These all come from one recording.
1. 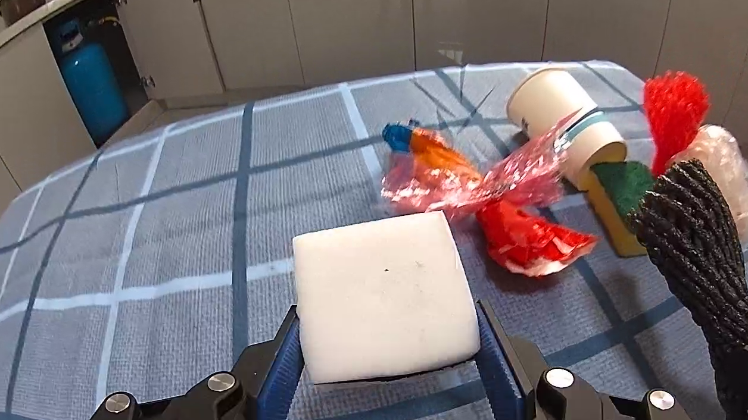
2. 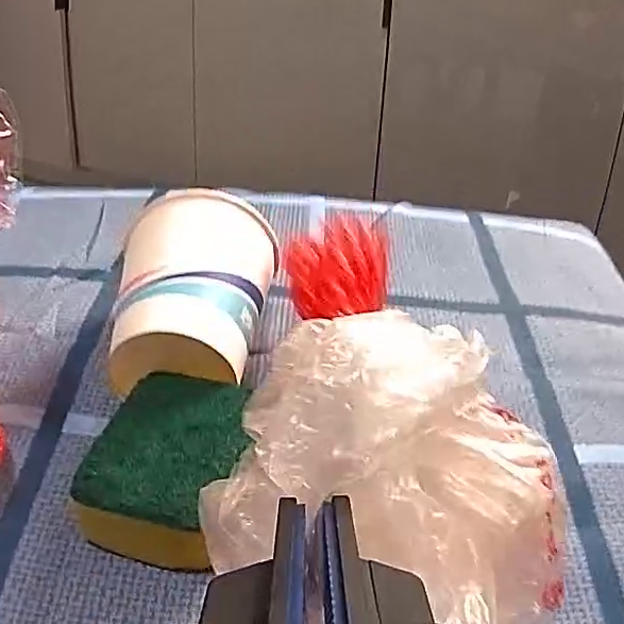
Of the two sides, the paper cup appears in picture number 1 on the right.
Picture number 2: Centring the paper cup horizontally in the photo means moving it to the right.
